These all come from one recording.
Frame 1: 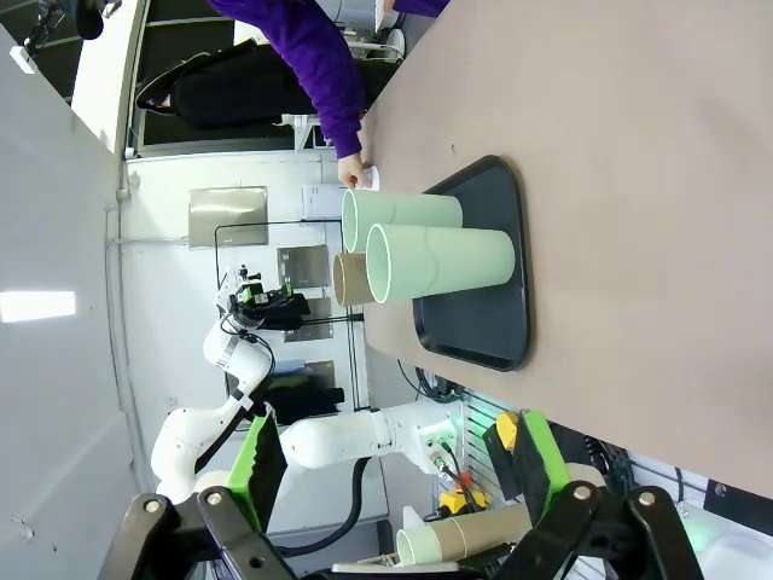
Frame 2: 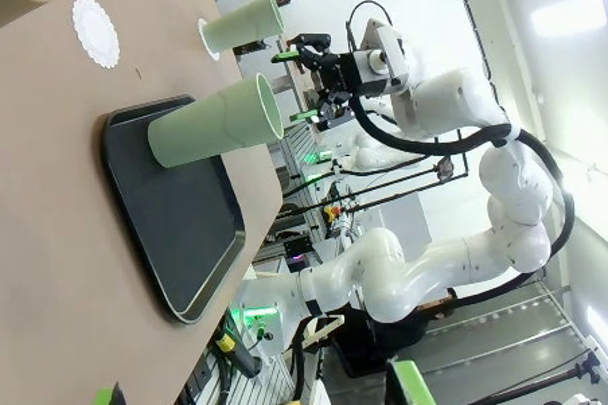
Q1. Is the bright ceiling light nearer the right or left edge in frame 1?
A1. left

